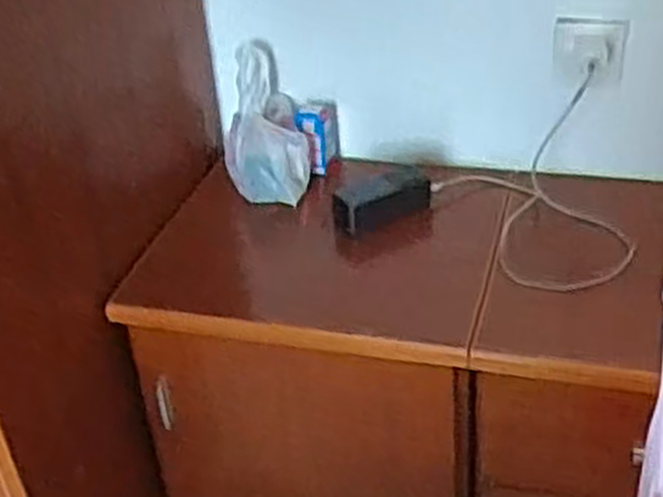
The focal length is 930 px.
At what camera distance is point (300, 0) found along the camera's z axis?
131.0cm

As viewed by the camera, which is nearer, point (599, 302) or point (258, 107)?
point (599, 302)

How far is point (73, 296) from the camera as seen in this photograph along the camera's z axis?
3.576 ft

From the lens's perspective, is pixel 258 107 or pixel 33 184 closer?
pixel 33 184

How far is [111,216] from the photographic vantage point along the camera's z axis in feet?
3.675

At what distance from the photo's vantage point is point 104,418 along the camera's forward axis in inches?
46.65

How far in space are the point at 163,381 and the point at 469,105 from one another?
0.601 metres

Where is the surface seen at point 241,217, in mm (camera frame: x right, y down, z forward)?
(-136, -47, 1403)

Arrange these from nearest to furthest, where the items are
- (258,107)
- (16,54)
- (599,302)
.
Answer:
(16,54) → (599,302) → (258,107)

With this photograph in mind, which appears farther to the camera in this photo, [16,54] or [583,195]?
[583,195]

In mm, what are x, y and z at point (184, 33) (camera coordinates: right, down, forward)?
(-196, -287, 1235)

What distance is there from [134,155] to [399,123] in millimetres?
427

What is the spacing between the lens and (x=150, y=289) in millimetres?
1215

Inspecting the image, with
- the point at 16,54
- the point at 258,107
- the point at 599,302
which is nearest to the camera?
the point at 16,54

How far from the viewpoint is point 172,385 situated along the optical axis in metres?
1.167

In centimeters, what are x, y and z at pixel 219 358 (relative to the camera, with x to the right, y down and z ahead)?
(-13.8, 13.6, 114.4)

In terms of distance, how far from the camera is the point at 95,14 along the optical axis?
3.483ft

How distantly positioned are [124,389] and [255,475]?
0.213 metres

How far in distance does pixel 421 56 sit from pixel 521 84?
0.151 metres

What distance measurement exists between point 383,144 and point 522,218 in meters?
0.295

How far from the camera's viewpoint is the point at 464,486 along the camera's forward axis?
1.145 meters

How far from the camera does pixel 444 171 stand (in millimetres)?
1230

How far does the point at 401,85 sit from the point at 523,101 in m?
0.179
